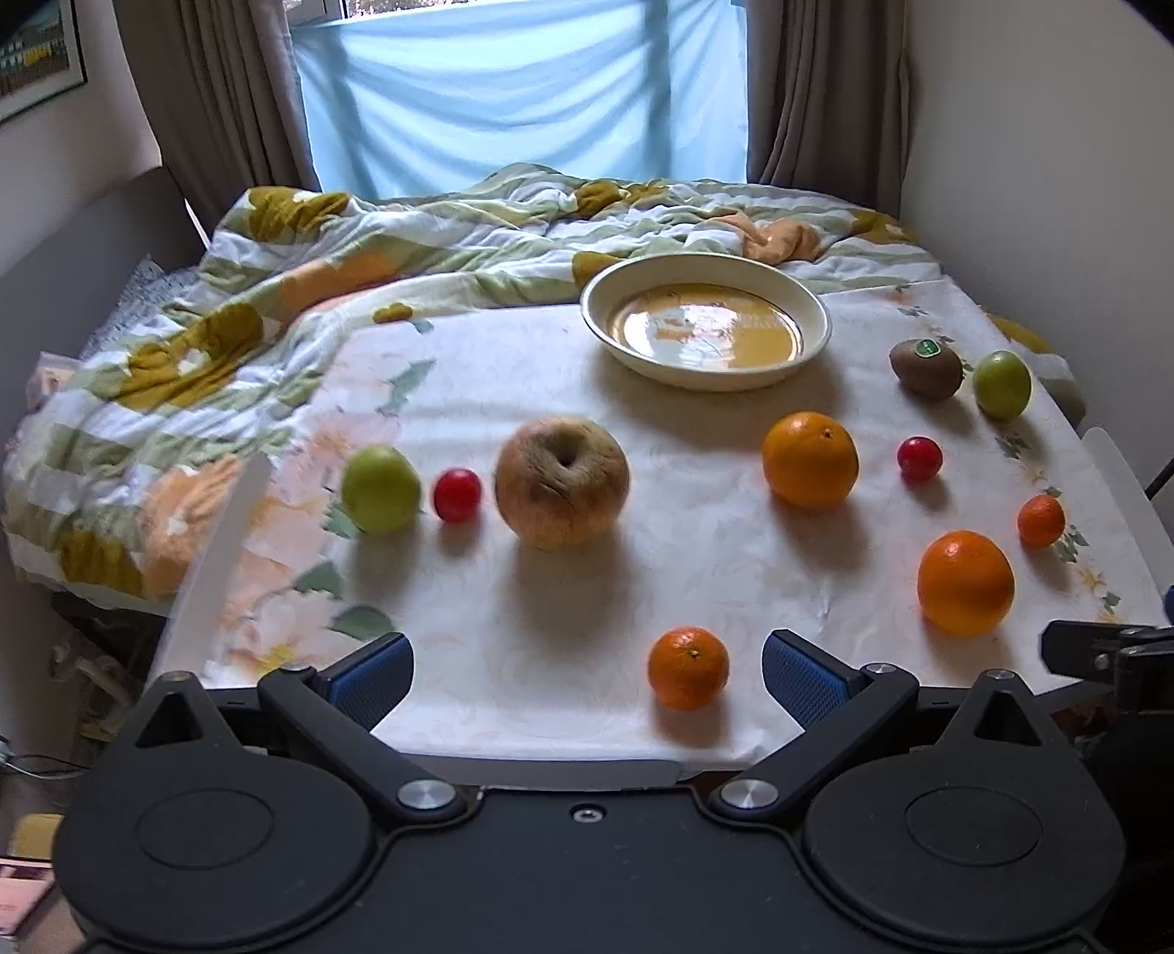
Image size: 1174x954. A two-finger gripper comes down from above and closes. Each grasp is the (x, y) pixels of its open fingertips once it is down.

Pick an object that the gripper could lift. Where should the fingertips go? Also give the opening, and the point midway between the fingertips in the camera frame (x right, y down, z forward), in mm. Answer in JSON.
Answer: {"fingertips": [[327, 521], [448, 476]], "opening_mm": 79, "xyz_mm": [-118, -8, 305]}

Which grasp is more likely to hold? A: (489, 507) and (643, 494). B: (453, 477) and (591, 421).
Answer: A

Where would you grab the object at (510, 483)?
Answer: [[478, 508], [650, 482]]

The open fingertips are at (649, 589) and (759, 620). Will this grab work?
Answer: No

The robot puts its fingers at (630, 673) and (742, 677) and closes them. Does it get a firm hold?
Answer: Yes

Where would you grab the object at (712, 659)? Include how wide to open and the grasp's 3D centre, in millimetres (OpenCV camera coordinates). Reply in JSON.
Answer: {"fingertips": [[627, 664], [748, 691]], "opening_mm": 57, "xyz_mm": [45, 75, 236]}

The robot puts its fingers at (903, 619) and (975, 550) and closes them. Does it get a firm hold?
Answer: Yes

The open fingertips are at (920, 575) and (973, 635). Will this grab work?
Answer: No

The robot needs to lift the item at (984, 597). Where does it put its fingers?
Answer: [[913, 539], [999, 657]]

